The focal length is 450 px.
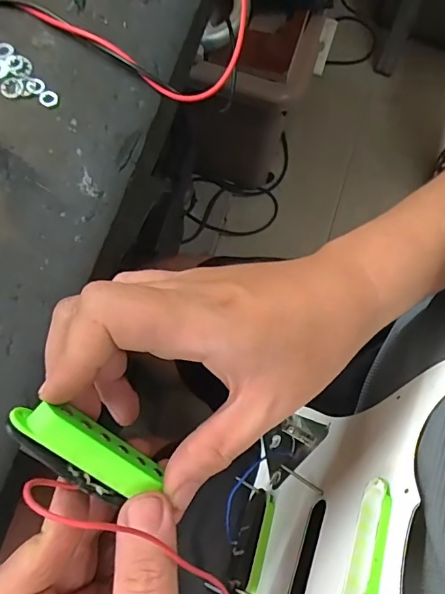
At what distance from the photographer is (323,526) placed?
0.935ft

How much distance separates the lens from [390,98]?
1326 millimetres

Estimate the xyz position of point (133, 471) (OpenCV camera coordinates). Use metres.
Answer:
(-0.038, 0.078, 0.200)

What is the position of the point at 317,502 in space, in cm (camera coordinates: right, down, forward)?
(6.9, 14.6, 30.2)

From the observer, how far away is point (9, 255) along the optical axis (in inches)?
11.57

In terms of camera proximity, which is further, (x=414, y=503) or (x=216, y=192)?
(x=216, y=192)

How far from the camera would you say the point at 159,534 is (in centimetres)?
18.9

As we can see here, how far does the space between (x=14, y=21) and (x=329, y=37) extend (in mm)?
748

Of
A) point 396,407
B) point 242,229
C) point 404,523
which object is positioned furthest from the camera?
point 242,229

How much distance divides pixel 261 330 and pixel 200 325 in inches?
1.06

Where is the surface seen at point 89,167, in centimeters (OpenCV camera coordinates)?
(-8.4, -8.3, 31.1)

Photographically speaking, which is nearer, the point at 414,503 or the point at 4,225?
the point at 414,503

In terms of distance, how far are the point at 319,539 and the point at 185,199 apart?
0.929 metres

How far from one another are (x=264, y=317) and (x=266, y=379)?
0.097 feet

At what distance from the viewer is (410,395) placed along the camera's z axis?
0.950 feet

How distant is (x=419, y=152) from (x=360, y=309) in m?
1.283

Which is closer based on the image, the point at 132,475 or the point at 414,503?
the point at 132,475

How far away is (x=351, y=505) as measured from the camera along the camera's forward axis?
27.3 cm

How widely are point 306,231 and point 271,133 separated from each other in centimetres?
25.6

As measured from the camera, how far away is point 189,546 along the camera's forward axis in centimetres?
35.8

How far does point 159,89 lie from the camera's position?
331 mm

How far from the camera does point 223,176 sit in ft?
3.722

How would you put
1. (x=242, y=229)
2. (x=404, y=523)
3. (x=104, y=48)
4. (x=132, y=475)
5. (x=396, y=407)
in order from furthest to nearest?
(x=242, y=229) > (x=104, y=48) > (x=396, y=407) > (x=404, y=523) > (x=132, y=475)
